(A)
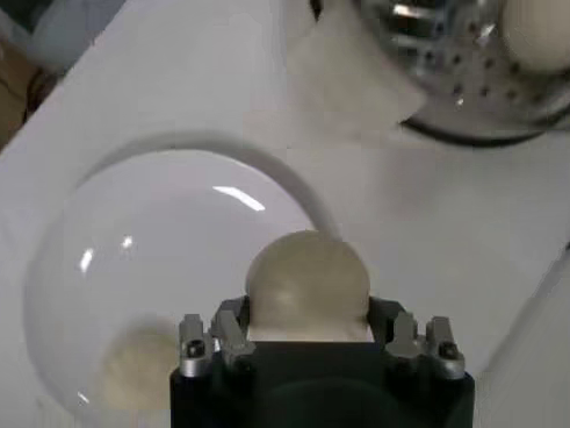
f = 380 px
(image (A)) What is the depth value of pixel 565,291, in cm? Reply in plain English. 46.8 cm from the camera.
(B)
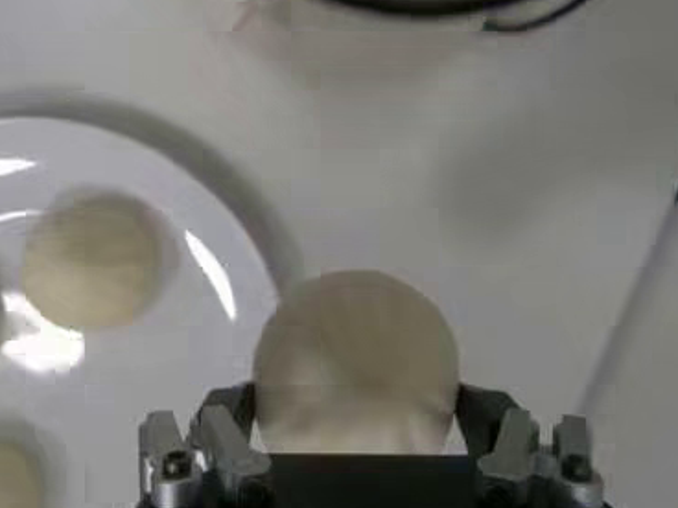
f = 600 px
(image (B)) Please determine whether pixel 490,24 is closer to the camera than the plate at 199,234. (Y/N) N
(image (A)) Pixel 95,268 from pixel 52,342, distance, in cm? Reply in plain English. Somewhere around 8.7 cm.
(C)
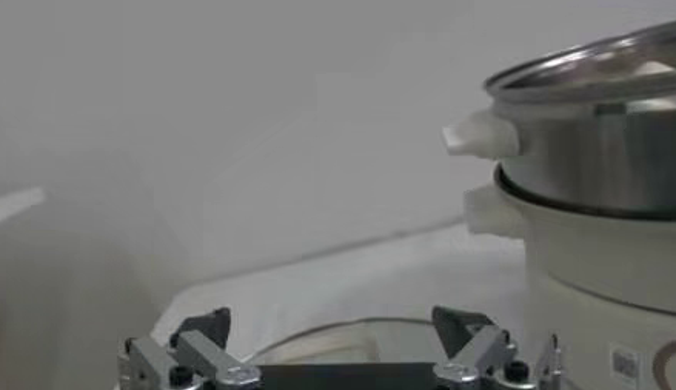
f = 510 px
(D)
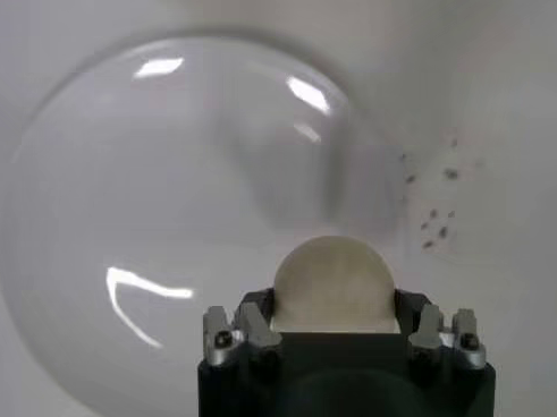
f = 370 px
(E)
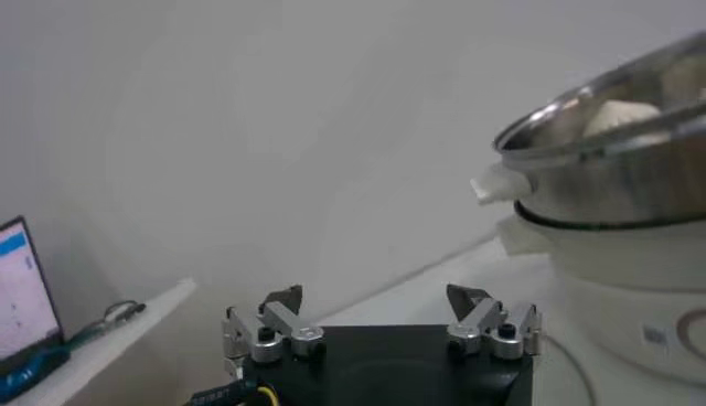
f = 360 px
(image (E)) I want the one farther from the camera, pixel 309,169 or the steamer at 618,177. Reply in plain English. Pixel 309,169.
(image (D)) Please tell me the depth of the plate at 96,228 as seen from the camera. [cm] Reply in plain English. The depth is 32.0 cm.
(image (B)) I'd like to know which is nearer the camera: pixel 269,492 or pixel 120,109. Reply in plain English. It's pixel 269,492.
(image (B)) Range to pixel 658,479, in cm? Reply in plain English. About 46.9 cm from the camera.
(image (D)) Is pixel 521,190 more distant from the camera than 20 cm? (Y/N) Y
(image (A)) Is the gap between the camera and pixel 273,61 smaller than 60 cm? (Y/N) Y
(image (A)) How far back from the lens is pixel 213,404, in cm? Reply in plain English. It's roughly 12.9 cm from the lens.
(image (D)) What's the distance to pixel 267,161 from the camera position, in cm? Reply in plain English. I'd say 32.5 cm.
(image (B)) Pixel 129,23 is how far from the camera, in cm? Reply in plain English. Around 40.0 cm.
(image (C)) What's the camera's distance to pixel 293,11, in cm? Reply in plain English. I'd estimate 66.4 cm.
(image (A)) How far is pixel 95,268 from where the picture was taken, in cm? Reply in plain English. About 40.7 cm from the camera.
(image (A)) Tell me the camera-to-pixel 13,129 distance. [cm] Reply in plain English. It's roughly 105.1 cm from the lens.
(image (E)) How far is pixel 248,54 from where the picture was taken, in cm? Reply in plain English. It's roughly 66.2 cm from the lens.
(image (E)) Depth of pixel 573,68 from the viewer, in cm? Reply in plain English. The depth is 64.5 cm.
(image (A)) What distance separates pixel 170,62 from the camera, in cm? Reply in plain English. About 41.1 cm.
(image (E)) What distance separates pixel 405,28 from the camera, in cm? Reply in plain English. 64.2 cm from the camera.
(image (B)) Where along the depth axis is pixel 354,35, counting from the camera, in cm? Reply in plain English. Roughly 43.3 cm.
